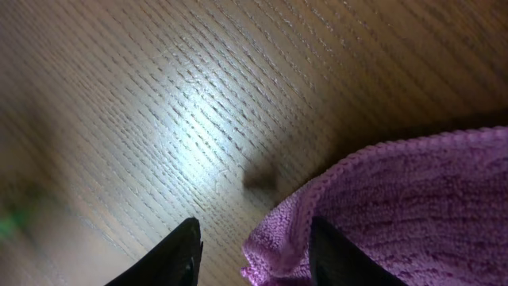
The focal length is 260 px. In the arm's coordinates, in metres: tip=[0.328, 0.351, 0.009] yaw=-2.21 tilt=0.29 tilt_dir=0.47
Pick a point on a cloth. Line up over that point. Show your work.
Cloth: at (411, 197)
Spot straight below the gripper: (262, 211)
Offset right in the picture ≈ 0.054 m
Offset up in the picture ≈ 0.016 m
Picture right, in the arm's axes = (cos(yaw), sin(yaw)) = (cos(-2.21), sin(-2.21)) = (-0.597, -0.803)
Picture up, in the arm's axes = (-sin(yaw), cos(yaw)) = (0.803, -0.597)
Move = offset right × picture right + offset up × picture up = 0.054 × (-0.597, -0.803) + 0.016 × (0.803, -0.597) = (-0.019, -0.053) m
Target = tip + move = (0.328, 0.351) + (-0.019, -0.053) = (0.309, 0.298) m
Length of the move = √((-0.019)² + (-0.053)²) = 0.056 m
Lined up already (within 0.02 m)? 0.056 ≥ 0.02, so no
